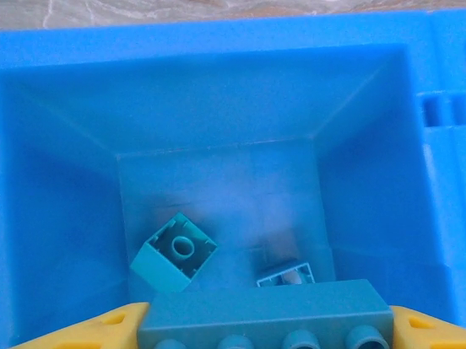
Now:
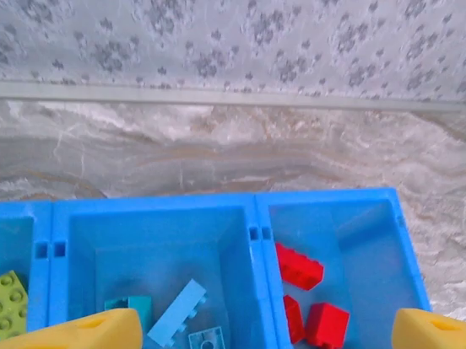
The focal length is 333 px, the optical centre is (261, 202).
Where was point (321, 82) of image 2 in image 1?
out of view
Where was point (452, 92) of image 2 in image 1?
out of view
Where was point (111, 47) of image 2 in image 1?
out of view
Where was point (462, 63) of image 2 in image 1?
out of view
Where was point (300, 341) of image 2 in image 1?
hidden
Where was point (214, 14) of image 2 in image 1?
out of view
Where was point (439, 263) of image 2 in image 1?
out of view
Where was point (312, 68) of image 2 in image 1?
out of view
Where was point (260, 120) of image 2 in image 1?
out of view
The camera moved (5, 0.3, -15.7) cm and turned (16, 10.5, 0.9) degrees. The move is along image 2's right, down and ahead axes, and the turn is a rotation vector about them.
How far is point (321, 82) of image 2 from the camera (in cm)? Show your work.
In image 1: out of view, so can't triangulate
Depth ≈ 49.5 cm
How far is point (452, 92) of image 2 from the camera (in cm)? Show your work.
In image 1: out of view, so can't triangulate
Depth ≈ 59.6 cm
